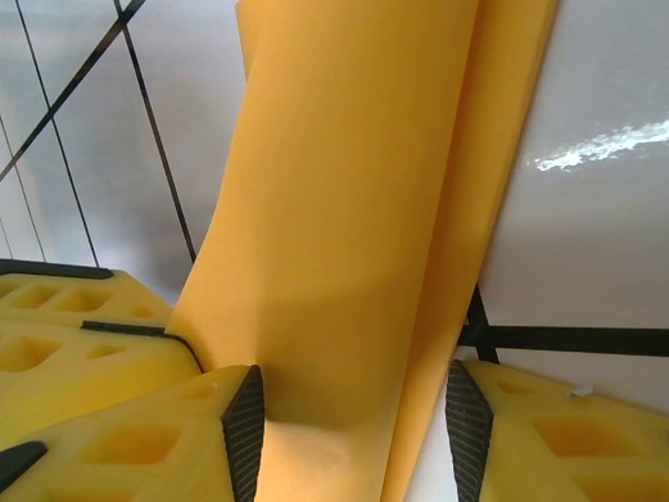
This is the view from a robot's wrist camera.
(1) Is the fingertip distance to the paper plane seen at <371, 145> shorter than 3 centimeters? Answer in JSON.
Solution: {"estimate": false}
